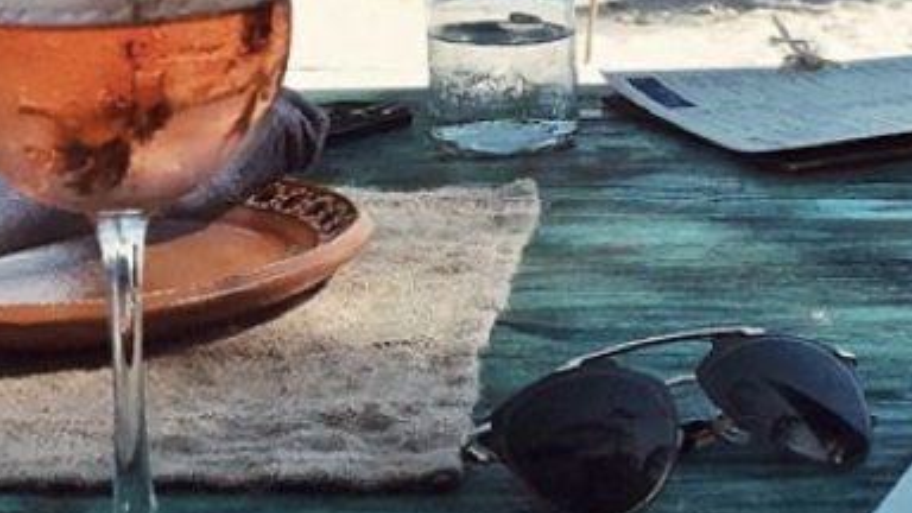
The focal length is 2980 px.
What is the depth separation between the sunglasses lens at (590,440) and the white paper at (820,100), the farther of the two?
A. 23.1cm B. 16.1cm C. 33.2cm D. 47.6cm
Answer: D
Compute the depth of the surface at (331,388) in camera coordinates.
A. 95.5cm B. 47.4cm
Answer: A
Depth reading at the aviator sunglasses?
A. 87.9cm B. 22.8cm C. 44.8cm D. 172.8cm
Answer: A
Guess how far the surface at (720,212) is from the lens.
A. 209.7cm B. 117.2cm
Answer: B
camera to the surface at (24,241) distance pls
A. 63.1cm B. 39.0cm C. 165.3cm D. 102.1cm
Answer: D
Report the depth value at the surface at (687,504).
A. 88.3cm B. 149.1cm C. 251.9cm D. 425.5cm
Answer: A
